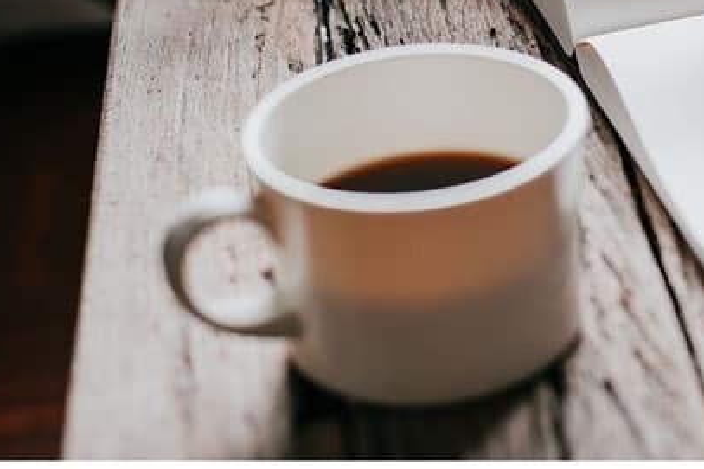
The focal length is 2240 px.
distance camera to the spot at (165, 116): 70.2 cm.
front-most of the white ceramic mug at (410, 246), the spot at (497, 30): The white ceramic mug at (410, 246).
range to the spot at (556, 210): 58.2 cm.
3D distance between the spot at (497, 30) and the white ceramic mug at (410, 246): 19.7 cm.
